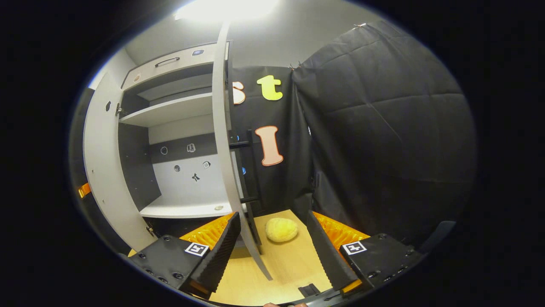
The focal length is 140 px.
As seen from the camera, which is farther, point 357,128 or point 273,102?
point 273,102

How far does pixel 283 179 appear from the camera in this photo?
1.04 meters

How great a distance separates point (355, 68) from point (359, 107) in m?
0.25

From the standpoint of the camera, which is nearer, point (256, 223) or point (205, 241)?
point (205, 241)

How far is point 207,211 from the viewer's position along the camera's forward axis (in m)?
0.43

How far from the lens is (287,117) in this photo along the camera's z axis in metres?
1.04

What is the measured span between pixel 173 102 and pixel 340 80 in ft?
2.65

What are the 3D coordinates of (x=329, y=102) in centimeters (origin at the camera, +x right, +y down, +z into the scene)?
(35.1, -38.7, 73.9)

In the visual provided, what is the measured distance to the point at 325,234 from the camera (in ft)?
0.30

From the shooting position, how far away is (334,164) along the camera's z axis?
887 mm

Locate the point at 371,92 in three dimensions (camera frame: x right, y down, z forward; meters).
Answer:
(0.455, -0.338, 0.442)

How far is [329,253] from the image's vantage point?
67 mm

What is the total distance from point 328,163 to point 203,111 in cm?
87.9

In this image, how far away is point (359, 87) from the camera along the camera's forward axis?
1.626 feet

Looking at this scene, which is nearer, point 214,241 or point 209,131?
point 214,241

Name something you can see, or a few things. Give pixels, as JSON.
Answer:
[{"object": "table", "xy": [280, 268]}]

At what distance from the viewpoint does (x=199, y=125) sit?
600mm

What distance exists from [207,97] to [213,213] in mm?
449
